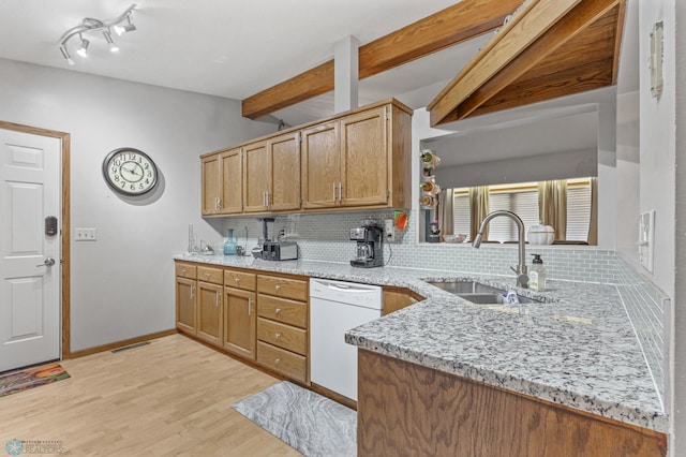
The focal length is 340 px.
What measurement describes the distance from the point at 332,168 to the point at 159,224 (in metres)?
2.17

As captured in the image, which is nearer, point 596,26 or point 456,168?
point 596,26

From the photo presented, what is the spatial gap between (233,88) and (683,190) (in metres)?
4.02

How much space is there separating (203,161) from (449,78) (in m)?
2.90

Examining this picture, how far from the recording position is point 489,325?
3.52 ft

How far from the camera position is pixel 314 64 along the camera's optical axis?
3188 millimetres

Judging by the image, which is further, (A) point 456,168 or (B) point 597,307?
(A) point 456,168

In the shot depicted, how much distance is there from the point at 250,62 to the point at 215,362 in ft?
9.01

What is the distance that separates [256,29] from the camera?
260cm

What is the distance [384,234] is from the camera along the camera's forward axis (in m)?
2.87

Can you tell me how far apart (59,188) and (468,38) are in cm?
367

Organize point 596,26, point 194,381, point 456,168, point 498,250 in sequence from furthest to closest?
point 456,168, point 194,381, point 498,250, point 596,26

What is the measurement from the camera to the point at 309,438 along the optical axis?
1953mm

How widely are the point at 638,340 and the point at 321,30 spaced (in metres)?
2.67

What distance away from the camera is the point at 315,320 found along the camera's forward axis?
2455 millimetres

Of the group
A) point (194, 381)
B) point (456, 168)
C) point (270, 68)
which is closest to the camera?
point (194, 381)

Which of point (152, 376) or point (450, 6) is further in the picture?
point (152, 376)

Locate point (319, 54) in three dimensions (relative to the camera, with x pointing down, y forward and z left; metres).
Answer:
(-1.52, 2.98, 0.20)

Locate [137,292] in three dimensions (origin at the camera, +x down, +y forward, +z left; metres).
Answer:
(0.67, 3.57, 2.14)

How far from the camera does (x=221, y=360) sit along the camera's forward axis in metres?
3.10

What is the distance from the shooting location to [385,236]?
9.39ft

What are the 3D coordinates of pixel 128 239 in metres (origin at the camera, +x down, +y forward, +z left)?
(0.12, 3.52, 2.21)

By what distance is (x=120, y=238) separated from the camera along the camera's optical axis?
11.4 ft
